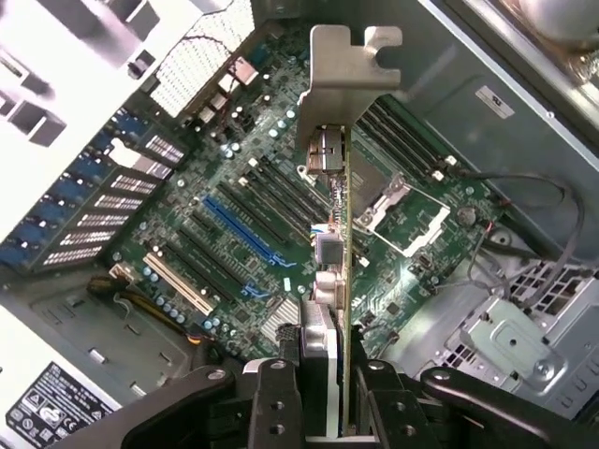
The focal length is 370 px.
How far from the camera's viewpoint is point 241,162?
0.38 metres

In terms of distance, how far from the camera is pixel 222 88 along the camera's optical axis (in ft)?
1.15

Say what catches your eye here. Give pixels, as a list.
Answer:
- gpu (342, 235)

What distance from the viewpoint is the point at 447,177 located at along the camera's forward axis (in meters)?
0.39

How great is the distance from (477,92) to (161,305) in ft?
1.14

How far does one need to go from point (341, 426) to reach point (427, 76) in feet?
0.97

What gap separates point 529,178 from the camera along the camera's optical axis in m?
0.31

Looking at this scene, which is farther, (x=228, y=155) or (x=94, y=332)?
(x=228, y=155)

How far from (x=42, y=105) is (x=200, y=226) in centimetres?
21.5

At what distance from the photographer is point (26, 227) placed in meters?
0.25

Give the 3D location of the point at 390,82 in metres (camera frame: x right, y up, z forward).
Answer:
(0.025, 0.039, 0.098)

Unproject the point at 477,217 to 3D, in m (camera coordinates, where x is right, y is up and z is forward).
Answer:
(0.190, 0.012, 0.388)

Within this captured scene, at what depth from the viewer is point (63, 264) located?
313 mm

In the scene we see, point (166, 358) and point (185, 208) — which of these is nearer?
point (166, 358)

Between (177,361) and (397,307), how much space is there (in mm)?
224

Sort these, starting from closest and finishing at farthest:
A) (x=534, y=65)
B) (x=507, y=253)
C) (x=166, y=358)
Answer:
1. (x=534, y=65)
2. (x=166, y=358)
3. (x=507, y=253)

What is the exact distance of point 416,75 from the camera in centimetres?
32.8

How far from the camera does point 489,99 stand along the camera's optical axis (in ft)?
0.92
